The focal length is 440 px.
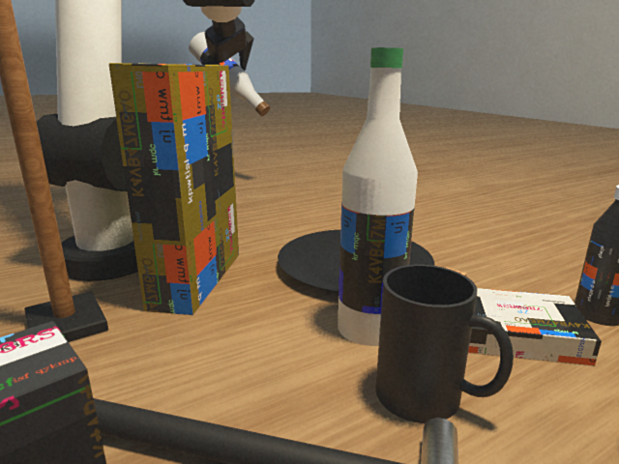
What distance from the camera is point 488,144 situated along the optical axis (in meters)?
1.774

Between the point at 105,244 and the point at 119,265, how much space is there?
0.125 feet

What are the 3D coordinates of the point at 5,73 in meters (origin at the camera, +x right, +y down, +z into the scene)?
(-0.276, -0.144, 0.419)

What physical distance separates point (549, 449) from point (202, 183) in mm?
445

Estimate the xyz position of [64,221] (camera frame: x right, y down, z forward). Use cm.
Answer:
(-45.8, -1.9, 85.6)

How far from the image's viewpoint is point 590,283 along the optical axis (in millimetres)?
516

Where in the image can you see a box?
(178, 178)

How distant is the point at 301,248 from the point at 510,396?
0.382m

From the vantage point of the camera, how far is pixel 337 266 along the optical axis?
0.663 meters

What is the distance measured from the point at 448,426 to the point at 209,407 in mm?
204

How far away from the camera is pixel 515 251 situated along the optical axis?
727mm

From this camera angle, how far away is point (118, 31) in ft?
1.972

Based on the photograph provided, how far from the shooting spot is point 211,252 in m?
0.589

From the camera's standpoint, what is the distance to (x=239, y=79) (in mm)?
1010

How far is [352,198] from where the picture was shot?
1.432ft

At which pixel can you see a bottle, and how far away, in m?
[375, 203], 0.425 m
